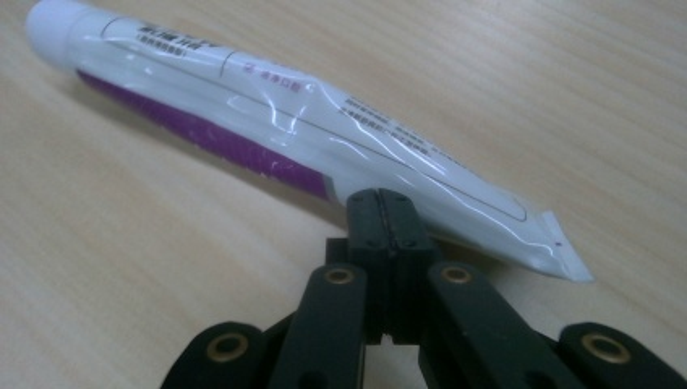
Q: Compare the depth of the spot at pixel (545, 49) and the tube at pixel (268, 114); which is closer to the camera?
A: the tube at pixel (268, 114)
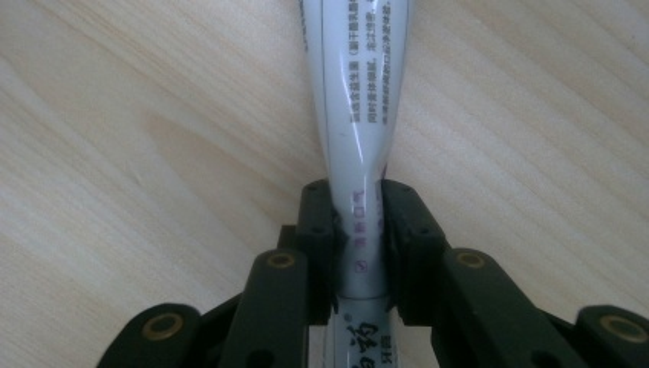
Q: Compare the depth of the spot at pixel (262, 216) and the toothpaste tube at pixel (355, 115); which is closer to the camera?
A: the toothpaste tube at pixel (355, 115)
